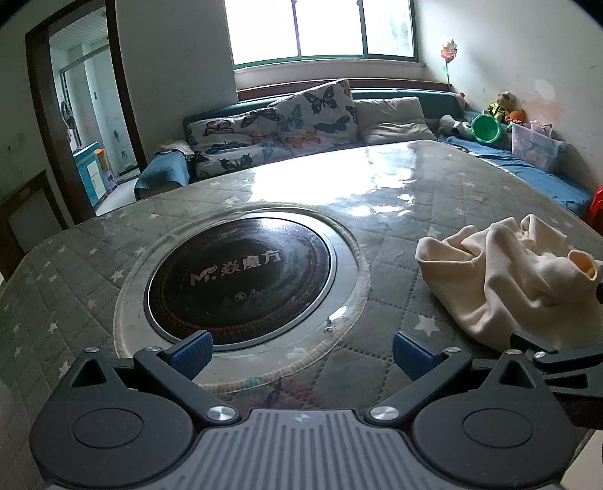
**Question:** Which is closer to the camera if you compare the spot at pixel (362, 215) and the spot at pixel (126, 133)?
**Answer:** The nearer to the camera, of the spot at pixel (362, 215) and the spot at pixel (126, 133), is the spot at pixel (362, 215).

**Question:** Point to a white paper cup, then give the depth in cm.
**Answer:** This image doesn't seem to have a white paper cup in it.

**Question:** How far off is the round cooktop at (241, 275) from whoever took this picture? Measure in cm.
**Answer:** The distance between the lens and the round cooktop at (241, 275) is 31.7 cm.

